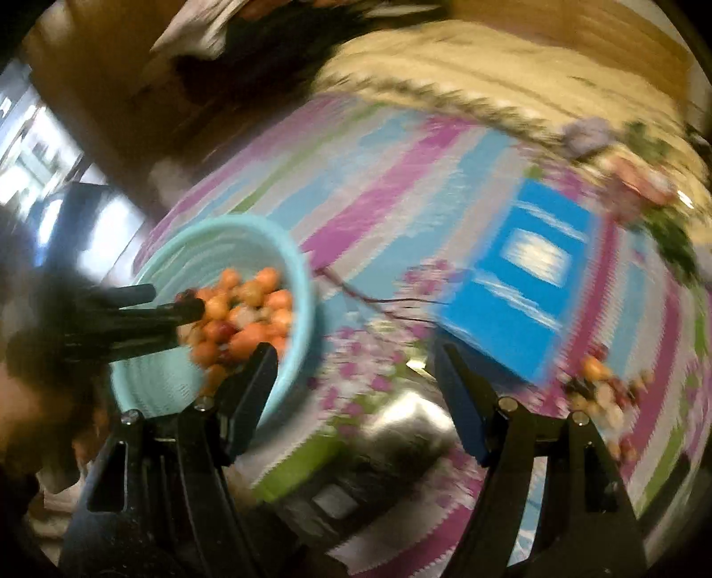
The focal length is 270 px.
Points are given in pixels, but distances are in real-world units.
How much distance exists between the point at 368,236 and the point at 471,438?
388 millimetres

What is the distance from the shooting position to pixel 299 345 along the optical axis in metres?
0.268

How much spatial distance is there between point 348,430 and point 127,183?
1.584 metres

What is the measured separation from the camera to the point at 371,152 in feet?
1.790

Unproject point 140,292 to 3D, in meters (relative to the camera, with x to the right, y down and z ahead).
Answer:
(-0.200, 0.009, 0.203)

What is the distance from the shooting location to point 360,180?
0.510 m

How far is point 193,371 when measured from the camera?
38.3 cm

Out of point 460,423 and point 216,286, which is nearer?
point 460,423

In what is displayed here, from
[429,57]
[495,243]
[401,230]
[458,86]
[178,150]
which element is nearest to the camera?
[495,243]

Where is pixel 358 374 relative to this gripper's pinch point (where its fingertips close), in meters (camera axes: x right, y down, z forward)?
(0.007, 0.079, 0.204)

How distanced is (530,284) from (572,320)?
240 millimetres

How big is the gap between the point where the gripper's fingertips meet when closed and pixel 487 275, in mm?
103

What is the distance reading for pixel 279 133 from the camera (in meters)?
0.699

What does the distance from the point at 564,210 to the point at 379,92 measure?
0.713 m

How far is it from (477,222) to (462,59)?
654mm

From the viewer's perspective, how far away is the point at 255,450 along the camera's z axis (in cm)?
30.2

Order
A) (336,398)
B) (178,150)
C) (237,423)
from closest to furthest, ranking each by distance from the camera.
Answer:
(237,423), (336,398), (178,150)

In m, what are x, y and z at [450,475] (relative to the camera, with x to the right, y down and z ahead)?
(0.115, 0.226, 0.247)

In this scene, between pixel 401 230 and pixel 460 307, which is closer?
pixel 460 307

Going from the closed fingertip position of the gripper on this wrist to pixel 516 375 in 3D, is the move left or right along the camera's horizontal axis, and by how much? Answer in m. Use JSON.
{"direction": "right", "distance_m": 0.095}

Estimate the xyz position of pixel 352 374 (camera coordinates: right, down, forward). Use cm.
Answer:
(0.0, 11.6, 33.5)

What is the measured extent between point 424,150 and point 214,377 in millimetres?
576

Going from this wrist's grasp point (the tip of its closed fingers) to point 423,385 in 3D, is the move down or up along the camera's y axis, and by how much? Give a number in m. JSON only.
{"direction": "down", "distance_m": 0.088}

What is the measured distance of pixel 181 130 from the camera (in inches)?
41.07

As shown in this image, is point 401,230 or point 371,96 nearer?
point 401,230

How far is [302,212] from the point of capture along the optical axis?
49.3cm

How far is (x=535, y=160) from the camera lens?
1.469 ft
